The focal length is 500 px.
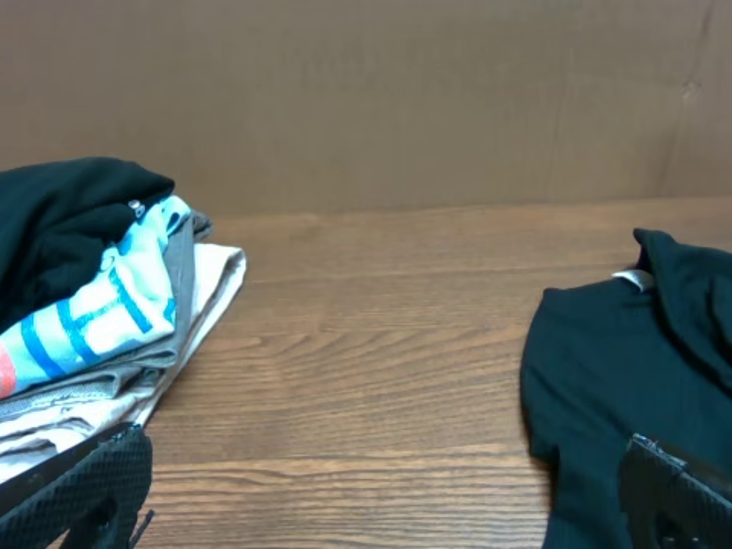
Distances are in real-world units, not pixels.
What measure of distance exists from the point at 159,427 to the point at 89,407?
0.051 metres

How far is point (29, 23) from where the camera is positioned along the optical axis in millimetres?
508

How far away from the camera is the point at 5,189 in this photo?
354mm

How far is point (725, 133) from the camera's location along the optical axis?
0.563 meters

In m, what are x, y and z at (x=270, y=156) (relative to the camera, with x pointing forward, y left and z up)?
(0.580, 0.110, 0.137)

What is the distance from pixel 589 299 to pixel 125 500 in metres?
0.401

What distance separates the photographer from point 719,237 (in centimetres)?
51.0

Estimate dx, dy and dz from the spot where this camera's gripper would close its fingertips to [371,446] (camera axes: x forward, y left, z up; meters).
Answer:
(0.207, 0.000, -0.071)

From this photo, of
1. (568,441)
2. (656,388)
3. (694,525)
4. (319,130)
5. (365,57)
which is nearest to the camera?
(694,525)

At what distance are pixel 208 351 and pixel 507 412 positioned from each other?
0.230 metres

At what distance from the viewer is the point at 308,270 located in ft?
1.631

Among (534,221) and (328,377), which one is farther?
(534,221)

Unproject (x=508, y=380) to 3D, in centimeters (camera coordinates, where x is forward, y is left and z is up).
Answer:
(34.5, -10.1, -7.5)

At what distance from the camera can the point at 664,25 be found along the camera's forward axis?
0.502m

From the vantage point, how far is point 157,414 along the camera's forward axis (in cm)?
33.7

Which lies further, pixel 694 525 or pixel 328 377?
pixel 328 377

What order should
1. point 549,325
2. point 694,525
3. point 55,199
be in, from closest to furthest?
point 694,525 → point 55,199 → point 549,325

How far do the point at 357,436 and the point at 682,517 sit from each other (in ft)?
0.823

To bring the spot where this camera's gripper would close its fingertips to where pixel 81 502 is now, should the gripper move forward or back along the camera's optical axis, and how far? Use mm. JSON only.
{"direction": "back", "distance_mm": 18}

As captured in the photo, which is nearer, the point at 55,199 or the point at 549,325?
the point at 55,199

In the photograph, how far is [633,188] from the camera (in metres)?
0.601

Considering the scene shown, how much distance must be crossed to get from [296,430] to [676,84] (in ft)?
1.790

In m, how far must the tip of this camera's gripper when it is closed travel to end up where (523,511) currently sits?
0.204

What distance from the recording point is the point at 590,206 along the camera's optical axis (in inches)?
23.39

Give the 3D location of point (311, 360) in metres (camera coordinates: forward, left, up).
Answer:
(0.377, 0.040, -0.065)

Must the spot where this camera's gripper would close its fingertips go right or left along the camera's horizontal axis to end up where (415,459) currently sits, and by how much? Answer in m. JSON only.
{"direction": "right", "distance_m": 0.026}

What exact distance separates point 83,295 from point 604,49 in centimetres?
53.8
